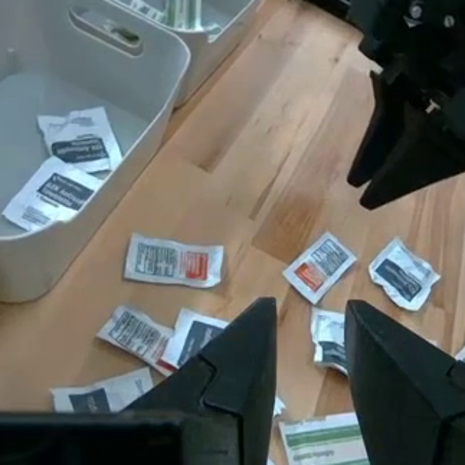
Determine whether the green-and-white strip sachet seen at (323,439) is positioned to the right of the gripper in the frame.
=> Yes
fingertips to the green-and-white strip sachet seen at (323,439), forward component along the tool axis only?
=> Still 125 millimetres.
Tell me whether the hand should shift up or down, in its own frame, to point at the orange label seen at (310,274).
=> Move the gripper down.
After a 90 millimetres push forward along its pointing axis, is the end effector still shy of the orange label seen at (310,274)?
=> Yes
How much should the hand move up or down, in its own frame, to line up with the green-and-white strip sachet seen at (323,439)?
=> Move the gripper 148 millimetres down.
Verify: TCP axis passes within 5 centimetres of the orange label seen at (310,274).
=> No
